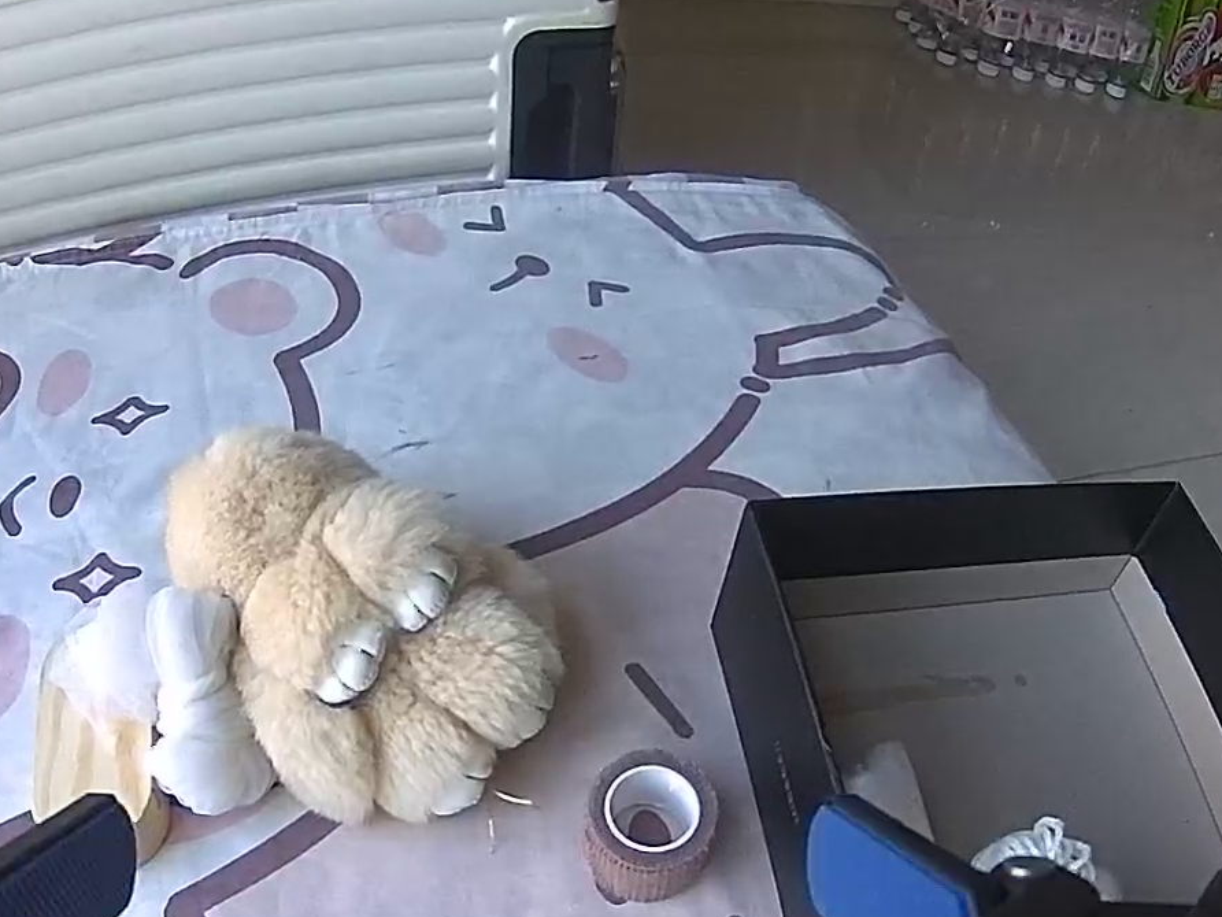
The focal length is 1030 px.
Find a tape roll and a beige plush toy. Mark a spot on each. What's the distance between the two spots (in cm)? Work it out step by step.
Tape roll: at (652, 806), depth: about 33.2 cm
Beige plush toy: at (393, 651), depth: about 31.9 cm
Gap in the image plane: about 10.0 cm
Depth gap = 33.2 - 31.9 = 1.3 cm
Distance = sqrt(gap in the image plane^2 + depth gap^2) = sqrt(10.0^2 + 1.3^2) = 10.1 cm
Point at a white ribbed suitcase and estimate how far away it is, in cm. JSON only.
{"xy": [36, 76], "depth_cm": 47.1}
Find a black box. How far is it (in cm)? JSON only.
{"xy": [1063, 651], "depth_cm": 37.1}
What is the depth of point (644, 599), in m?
0.39
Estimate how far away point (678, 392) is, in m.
0.47
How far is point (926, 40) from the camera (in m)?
1.24
